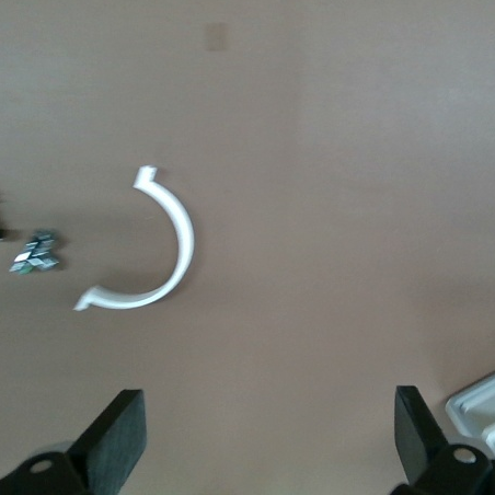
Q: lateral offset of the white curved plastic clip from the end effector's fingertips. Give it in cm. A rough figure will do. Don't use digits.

Left: twenty-four centimetres.

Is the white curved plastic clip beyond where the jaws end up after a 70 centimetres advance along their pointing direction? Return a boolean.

False

